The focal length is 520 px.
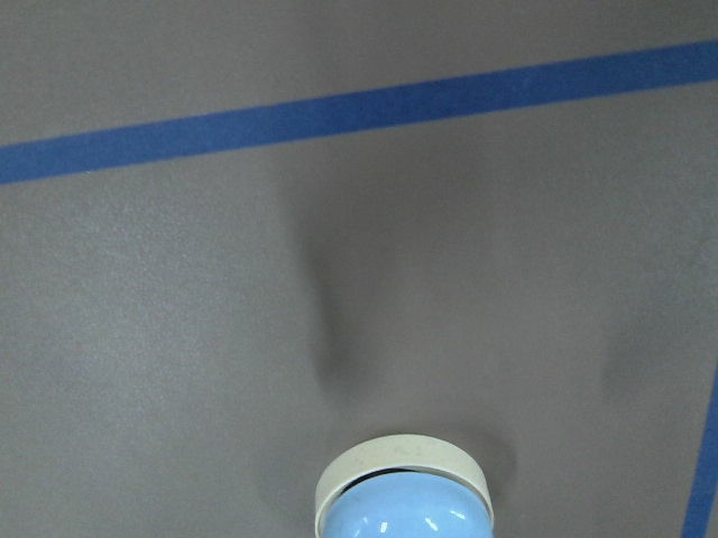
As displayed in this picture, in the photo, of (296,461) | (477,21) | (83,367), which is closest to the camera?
(477,21)

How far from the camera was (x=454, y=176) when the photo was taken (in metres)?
0.153

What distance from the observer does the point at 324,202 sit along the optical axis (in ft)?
0.510

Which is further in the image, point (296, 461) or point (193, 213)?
point (296, 461)

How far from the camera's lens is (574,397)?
0.189 metres

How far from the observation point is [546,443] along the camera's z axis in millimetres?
198

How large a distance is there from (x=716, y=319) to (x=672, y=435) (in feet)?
0.166

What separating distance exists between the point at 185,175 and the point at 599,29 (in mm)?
120

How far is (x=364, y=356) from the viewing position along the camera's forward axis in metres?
0.180

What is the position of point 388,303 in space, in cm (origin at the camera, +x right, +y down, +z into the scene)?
(1.0, 1.0, 17.1)

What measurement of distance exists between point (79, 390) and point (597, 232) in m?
0.182

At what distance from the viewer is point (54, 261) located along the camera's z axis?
0.532ft

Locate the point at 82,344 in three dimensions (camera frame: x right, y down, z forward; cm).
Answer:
(-9.3, 2.5, 17.6)

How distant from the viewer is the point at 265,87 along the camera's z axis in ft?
0.463

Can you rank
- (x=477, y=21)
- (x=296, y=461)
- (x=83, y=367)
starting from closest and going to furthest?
(x=477, y=21)
(x=83, y=367)
(x=296, y=461)

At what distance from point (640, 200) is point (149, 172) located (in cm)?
14.6

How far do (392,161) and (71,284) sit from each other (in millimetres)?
109

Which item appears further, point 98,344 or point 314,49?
point 98,344

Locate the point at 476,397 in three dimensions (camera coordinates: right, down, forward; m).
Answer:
(0.042, 0.046, 0.188)

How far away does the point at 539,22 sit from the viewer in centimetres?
13.5

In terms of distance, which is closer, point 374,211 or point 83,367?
point 374,211

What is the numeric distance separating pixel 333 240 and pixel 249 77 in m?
0.052

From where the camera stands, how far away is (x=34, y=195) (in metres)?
0.153
